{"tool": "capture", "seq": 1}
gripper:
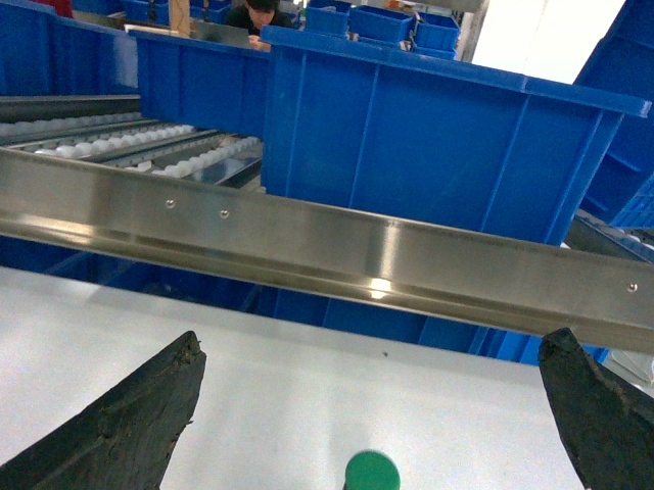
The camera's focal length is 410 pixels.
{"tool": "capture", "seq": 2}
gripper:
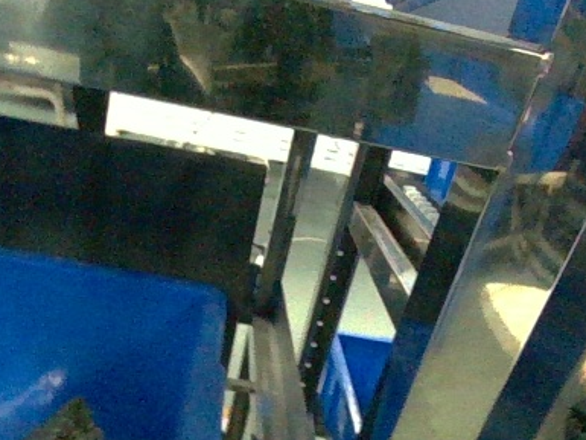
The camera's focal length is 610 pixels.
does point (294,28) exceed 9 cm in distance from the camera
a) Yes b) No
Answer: a)
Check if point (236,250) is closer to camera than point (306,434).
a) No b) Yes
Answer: b)
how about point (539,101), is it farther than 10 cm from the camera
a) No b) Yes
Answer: b)
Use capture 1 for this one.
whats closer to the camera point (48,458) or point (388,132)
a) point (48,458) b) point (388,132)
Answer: a)
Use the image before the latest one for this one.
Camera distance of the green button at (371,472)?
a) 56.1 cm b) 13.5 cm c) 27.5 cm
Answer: c)
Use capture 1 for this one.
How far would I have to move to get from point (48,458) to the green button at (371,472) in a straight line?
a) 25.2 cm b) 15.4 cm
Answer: a)
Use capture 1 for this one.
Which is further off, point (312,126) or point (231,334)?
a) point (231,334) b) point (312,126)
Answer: a)
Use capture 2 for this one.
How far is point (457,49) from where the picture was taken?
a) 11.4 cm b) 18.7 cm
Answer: b)
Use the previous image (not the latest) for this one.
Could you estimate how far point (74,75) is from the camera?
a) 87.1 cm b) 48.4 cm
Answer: a)
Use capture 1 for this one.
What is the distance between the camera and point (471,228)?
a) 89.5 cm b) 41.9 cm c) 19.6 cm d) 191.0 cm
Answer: b)
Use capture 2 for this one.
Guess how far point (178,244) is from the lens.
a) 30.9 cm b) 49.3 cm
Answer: b)
